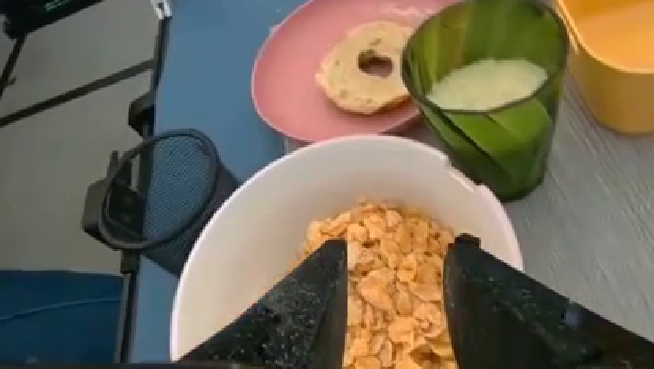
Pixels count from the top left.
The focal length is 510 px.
Input: Of the bowl located at (x=352, y=194) and the spot at (x=79, y=284), which is a longer way from the camera?
Output: The spot at (x=79, y=284)
Input: Of the spot at (x=653, y=224) and the spot at (x=385, y=125), which is a longer way from the camera?
Output: The spot at (x=385, y=125)
Input: Of the spot at (x=279, y=167) and the spot at (x=76, y=161), which is a longer way from the camera?
Output: The spot at (x=76, y=161)
Input: Of the spot at (x=120, y=22) and the spot at (x=560, y=115), which is a longer way from the camera?
Output: The spot at (x=120, y=22)
Input: How far apart, point to point, are the bowl located at (x=352, y=194) and the spot at (x=79, y=284)?
Output: Around 43.8 cm
Input: dist the spot at (x=385, y=125) to the spot at (x=653, y=224)?
Output: Around 19.3 cm
Input: Estimate how far the spot at (x=120, y=22) lies from the spot at (x=76, y=161) in the physical scene.
Output: Around 87.0 cm
